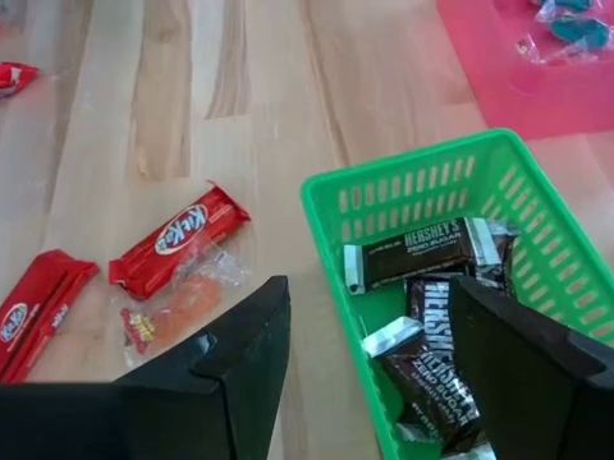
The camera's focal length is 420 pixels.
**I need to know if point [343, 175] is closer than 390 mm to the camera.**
yep

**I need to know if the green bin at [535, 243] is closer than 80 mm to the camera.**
nope

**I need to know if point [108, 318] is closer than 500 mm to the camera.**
yep

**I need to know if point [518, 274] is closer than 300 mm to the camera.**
yep

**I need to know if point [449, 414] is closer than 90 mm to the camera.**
nope

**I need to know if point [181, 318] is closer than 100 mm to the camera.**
nope

